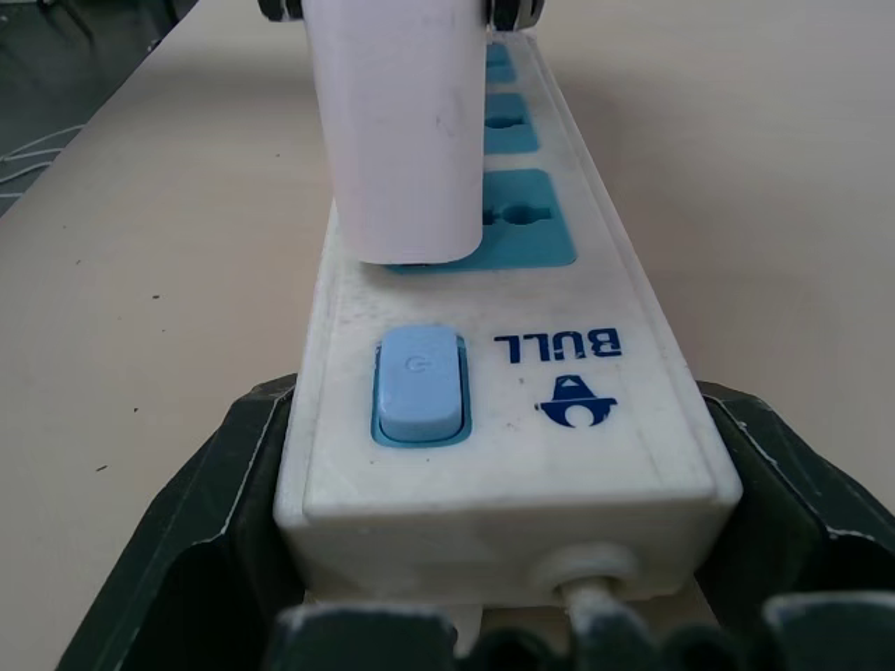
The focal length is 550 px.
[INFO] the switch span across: 0.5 in
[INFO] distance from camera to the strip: 2.8 in
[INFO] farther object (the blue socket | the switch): The blue socket
